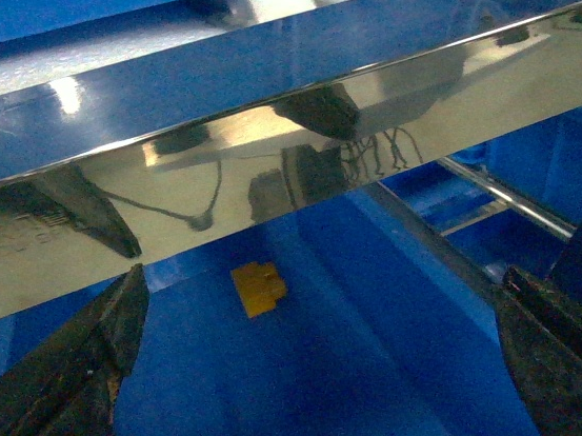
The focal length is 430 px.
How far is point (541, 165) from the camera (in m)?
0.604
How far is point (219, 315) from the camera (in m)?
0.556
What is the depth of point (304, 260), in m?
0.607
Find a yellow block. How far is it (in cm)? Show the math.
Position in the image: (259, 285)
Edges: (251, 263), (270, 310)
Span in the image = √((270 − 251)² + (310 − 263)²) = 51 px
Real span ≈ 6.9 cm
Depth = focal length × real span / span in the image = 430 × 6.9 / 51 = 58.2 cm
